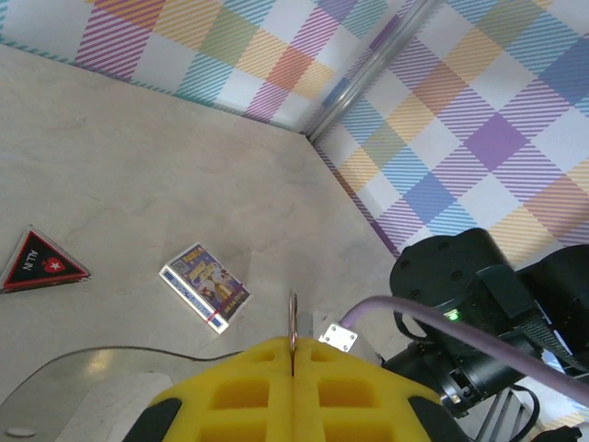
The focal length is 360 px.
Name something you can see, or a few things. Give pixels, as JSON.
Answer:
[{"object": "silvery oval wire keyring", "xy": [292, 320]}]

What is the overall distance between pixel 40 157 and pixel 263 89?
0.52 meters

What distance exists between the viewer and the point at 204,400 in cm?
6.4

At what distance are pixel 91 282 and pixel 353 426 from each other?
12.61 inches

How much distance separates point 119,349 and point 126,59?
0.48 meters

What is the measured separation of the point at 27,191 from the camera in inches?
13.26

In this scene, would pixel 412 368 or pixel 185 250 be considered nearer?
pixel 412 368

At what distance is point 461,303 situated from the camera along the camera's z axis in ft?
0.69

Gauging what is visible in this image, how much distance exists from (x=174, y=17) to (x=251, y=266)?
0.41 metres

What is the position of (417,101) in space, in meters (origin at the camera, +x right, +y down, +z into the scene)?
(0.301, -0.283, 0.845)

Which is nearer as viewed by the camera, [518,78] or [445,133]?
[518,78]

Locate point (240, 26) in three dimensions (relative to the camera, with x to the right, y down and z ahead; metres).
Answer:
(-0.086, -0.348, 0.638)

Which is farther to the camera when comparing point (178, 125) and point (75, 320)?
point (178, 125)

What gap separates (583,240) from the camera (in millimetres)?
655

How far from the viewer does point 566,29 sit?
0.67 meters

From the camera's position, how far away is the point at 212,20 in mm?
602

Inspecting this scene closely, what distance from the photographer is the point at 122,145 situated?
1.531ft

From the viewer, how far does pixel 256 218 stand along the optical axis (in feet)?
1.81
